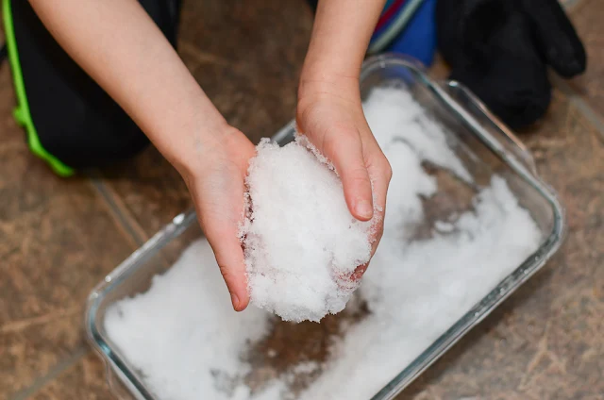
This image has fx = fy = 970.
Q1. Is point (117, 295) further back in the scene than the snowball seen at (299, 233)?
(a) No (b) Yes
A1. (b)

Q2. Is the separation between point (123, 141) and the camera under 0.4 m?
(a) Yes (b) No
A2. (b)

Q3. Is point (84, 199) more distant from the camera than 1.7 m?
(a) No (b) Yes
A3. (a)

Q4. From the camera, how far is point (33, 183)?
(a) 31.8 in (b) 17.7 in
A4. (a)

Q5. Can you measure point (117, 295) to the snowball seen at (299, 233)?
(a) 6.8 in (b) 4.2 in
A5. (a)

